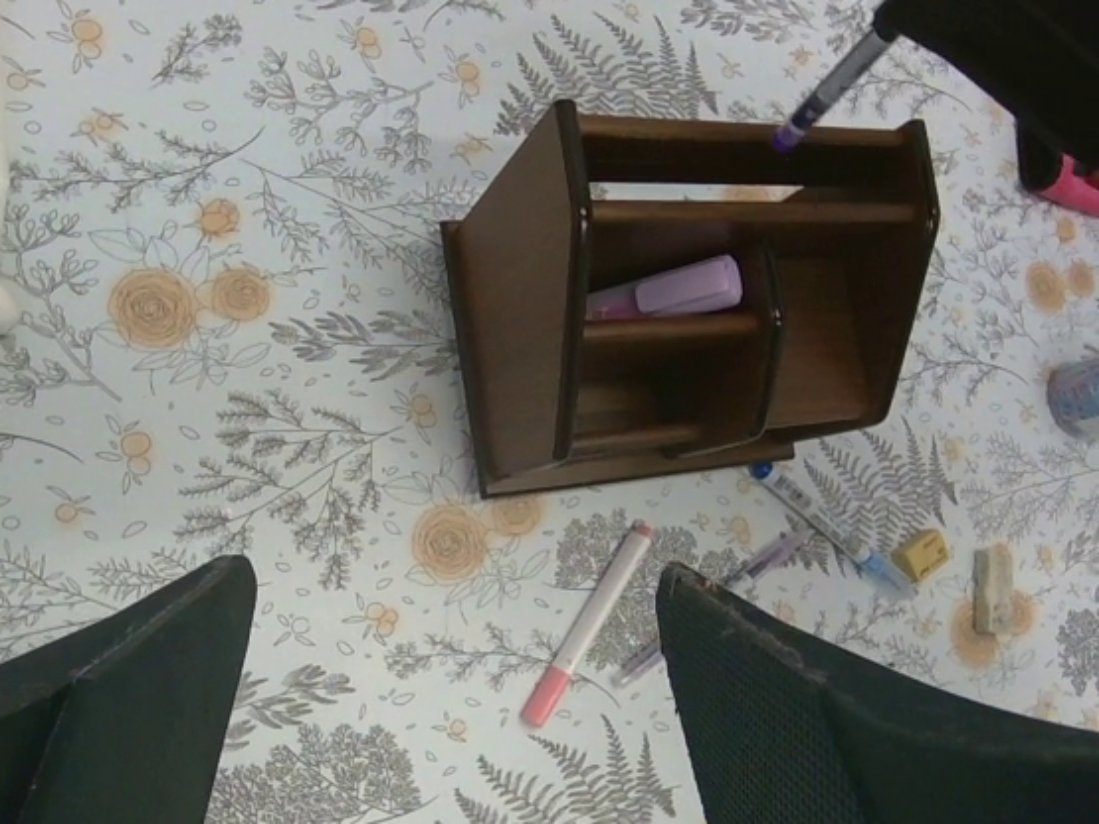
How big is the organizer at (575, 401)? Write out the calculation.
Actual span ≈ 22.2 cm
Opposite edges: (453, 308), (931, 246)
Span in pixels = √((931 - 453)² + (308 - 246)²) = 482 px
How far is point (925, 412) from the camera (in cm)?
51.3
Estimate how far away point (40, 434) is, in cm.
34.5
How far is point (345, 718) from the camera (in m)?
0.373
